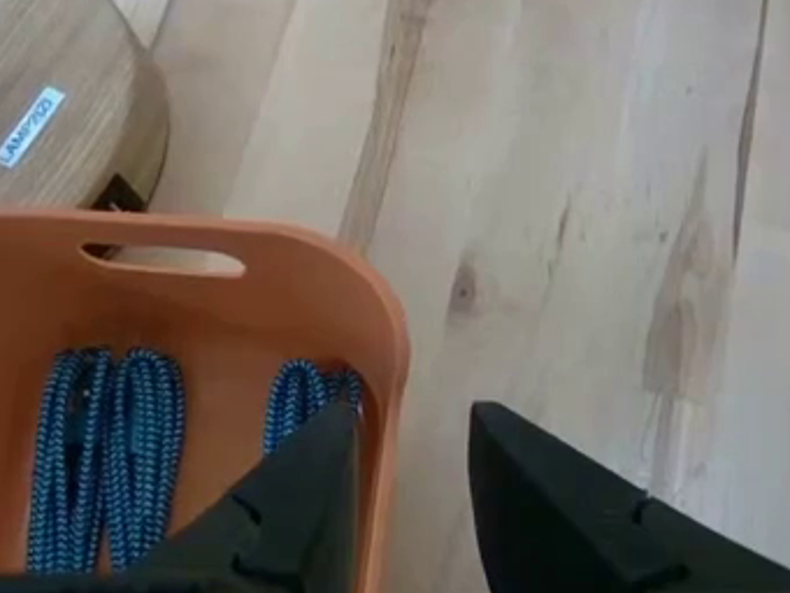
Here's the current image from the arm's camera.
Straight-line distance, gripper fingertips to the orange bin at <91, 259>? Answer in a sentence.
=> From the end effector fingertips to the orange bin at <91, 259> it is 13.8cm.
